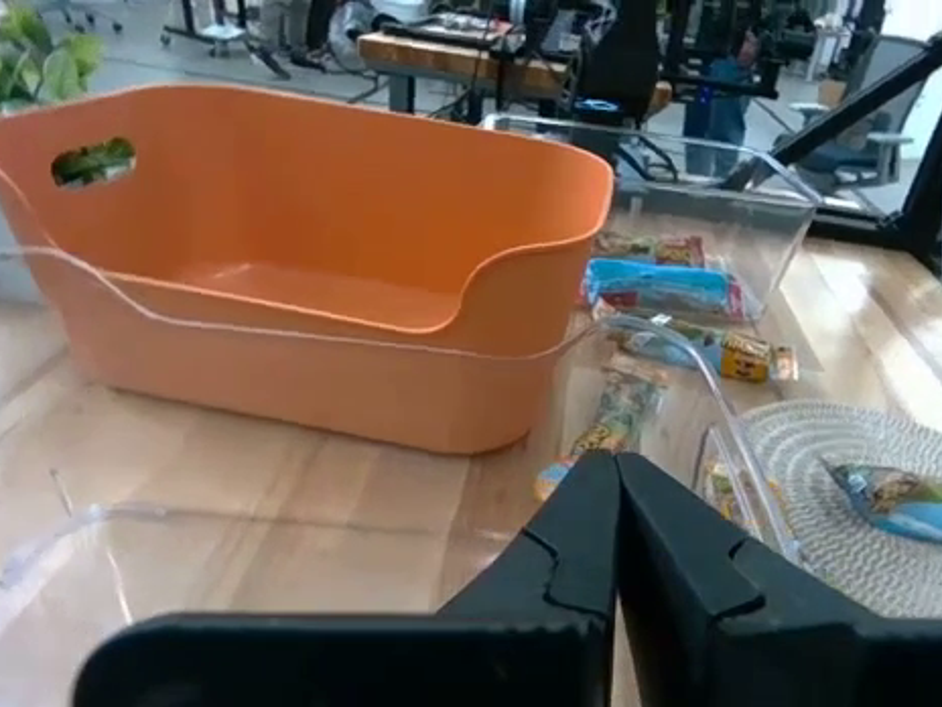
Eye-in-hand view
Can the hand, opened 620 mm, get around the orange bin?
yes

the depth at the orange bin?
Somewhere near 456 mm.

